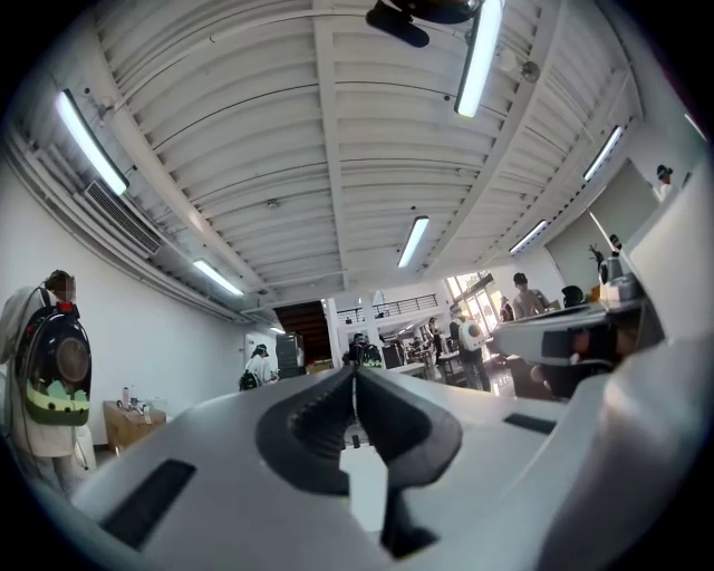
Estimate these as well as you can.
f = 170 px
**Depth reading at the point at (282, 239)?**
The z-distance from the camera to the point at (282, 239) is 2.21 m.

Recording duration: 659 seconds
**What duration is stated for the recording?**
659 seconds

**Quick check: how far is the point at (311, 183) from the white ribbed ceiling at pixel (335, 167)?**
The white ribbed ceiling at pixel (335, 167) lies at a distance from the point at (311, 183) of about 0.34 m.

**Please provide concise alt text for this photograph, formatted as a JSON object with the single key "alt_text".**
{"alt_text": "Fisheye view from a gripper in a large indoor workspace, with several people standing or working in the background."}

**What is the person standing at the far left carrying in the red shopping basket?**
No basket is visible; the person wears a backpack.

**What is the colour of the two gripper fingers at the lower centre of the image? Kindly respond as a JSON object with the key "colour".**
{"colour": "black"}

